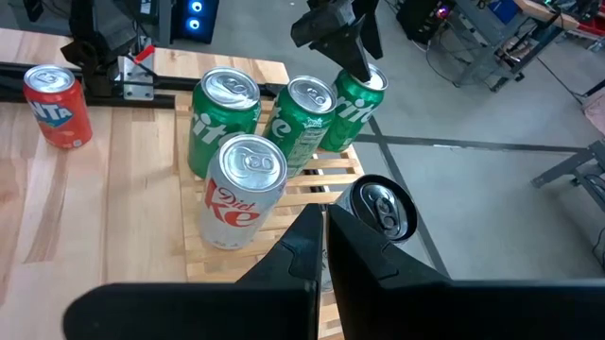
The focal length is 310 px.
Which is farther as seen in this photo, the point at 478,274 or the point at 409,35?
the point at 409,35

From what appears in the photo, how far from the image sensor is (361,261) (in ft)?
0.217

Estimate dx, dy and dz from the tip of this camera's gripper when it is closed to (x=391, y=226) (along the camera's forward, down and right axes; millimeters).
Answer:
(100, 22, 52)

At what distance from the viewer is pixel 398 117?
234.9 cm

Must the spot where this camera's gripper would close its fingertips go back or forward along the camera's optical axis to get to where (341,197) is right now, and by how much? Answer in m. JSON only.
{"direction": "forward", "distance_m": 0.113}

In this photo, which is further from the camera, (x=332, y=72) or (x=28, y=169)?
(x=332, y=72)

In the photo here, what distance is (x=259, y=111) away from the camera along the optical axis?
29.5cm

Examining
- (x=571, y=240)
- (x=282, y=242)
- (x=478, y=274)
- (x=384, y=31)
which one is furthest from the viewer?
(x=384, y=31)

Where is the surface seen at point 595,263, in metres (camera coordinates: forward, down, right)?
(2.124, 0.671, 2.057)

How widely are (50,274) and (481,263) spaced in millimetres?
2000

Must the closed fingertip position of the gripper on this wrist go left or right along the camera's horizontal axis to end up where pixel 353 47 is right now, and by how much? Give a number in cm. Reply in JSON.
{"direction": "right", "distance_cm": 4.4}

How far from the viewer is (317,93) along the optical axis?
32.0cm

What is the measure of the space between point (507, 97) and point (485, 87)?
10.97 inches

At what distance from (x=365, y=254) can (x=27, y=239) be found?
508 mm

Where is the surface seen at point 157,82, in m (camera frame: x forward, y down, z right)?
(0.604, -0.167, -0.282)

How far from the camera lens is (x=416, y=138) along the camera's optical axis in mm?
2275

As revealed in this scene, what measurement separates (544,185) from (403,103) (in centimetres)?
134.7

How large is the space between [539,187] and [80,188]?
3016mm

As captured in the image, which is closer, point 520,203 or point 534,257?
point 534,257

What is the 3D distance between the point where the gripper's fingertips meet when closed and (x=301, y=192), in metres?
0.289

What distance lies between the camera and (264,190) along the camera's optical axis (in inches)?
9.17

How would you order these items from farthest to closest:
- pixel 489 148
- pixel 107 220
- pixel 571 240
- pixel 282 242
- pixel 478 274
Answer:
pixel 489 148
pixel 571 240
pixel 478 274
pixel 107 220
pixel 282 242

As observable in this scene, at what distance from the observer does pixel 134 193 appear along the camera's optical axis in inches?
19.16

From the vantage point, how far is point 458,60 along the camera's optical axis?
3282 millimetres

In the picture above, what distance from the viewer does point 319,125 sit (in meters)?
0.315

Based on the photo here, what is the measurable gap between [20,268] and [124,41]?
35.2 centimetres

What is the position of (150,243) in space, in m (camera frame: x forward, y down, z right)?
(0.453, 0.113, -0.221)
